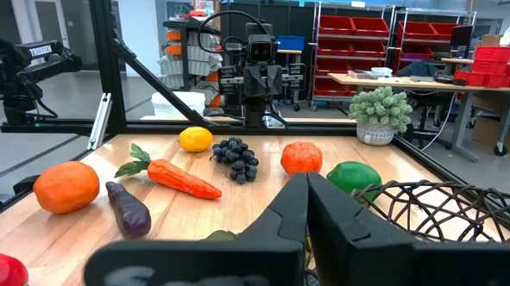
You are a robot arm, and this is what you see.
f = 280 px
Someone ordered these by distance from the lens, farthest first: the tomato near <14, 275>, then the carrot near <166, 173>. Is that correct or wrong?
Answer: wrong
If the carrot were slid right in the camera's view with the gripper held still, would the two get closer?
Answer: yes
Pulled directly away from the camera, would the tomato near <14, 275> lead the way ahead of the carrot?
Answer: no
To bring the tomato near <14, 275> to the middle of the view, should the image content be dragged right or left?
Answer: right
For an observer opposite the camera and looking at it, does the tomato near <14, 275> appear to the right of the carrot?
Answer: yes
